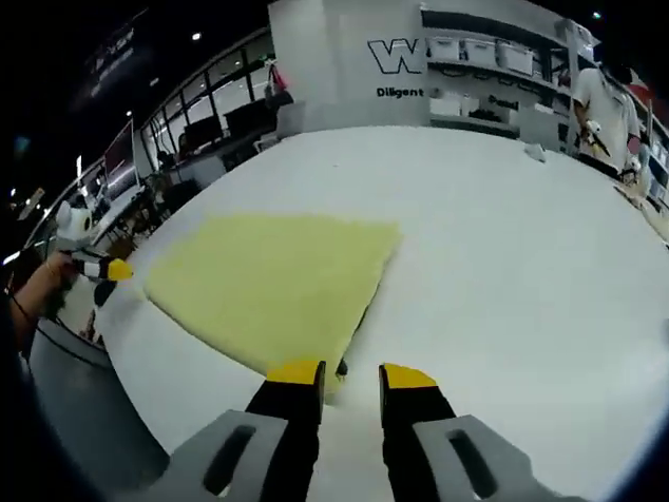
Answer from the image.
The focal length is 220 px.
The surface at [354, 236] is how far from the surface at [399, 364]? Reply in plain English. A string stretched from the surface at [399, 364] to the surface at [354, 236] would measure 11.7 centimeters.
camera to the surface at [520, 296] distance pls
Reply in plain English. The camera sees the surface at [520, 296] at a depth of 13.3 centimeters.
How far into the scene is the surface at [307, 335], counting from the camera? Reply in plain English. The surface at [307, 335] has a depth from the camera of 14.0 centimeters.
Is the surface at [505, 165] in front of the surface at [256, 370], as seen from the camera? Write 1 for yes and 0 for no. 0
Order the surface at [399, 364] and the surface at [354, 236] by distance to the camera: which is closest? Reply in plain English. In this photo, of the surface at [399, 364] and the surface at [354, 236], the one closer to the camera is the surface at [399, 364].
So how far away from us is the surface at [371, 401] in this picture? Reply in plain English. As far as I can tell, the surface at [371, 401] is 10.7 centimeters from the camera.
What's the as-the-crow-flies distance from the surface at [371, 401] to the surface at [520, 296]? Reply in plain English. distance from the surface at [371, 401] to the surface at [520, 296] is roughly 14.3 centimeters
